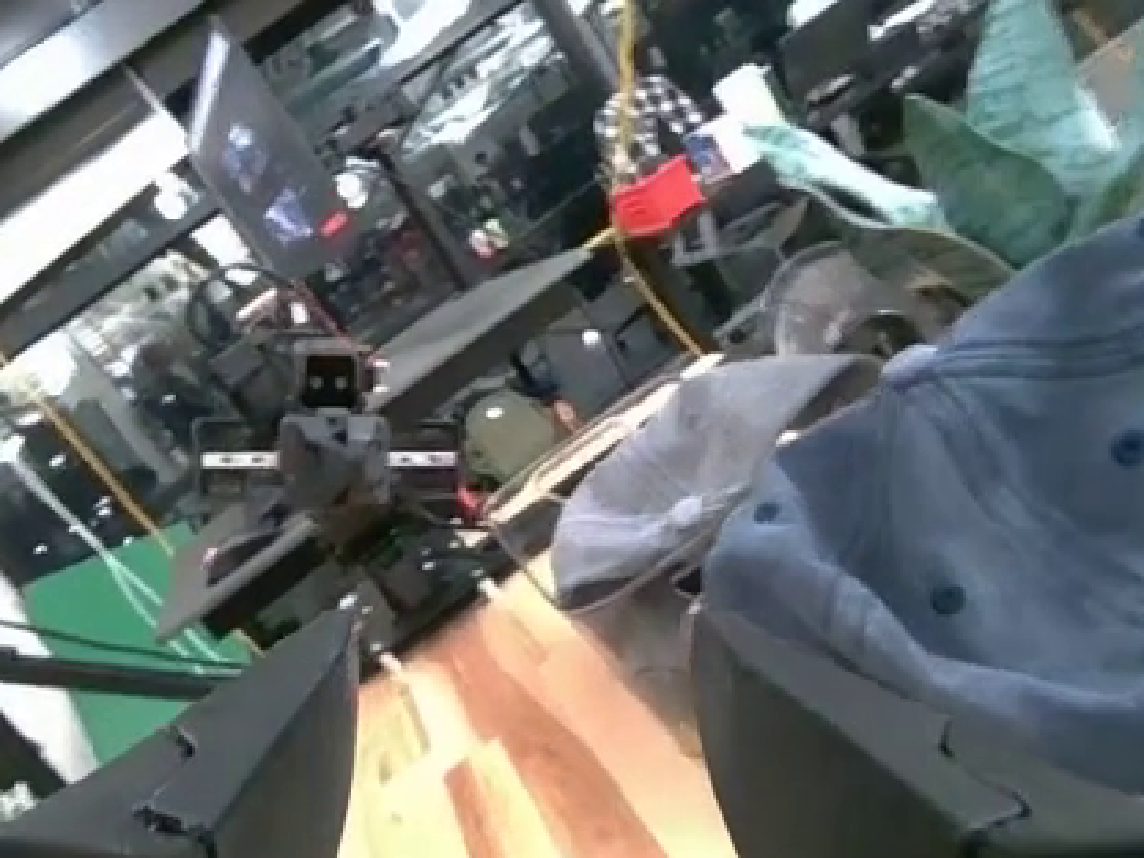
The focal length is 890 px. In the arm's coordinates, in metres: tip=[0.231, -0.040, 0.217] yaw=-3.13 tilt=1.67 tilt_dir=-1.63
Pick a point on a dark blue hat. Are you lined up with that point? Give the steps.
Dark blue hat: at (1098, 522)
Spot straight below the gripper: below the picture
Gap right in the picture ≈ 0.123 m
Gap up in the picture ≈ 0.131 m
Picture right, in the arm's axes = (cos(yaw), sin(yaw)) = (cos(-3.13), sin(-3.13)) = (-1.000, -0.012)
Picture up, in the arm's axes = (-sin(yaw), cos(yaw)) = (0.012, -1.000)
Move = gap right × picture right + gap up × picture up = 0.123 × (-1.000, -0.012) + 0.131 × (0.012, -1.000) = (-0.121, -0.132) m
New position = tip + move = (0.231, -0.040) + (-0.121, -0.132) = (0.110, -0.172) m
Length of the move = √((-0.121)² + (-0.132)²) = 0.179 m
Lined up (within 0.02 m)? 0.179 ≥ 0.02, so no
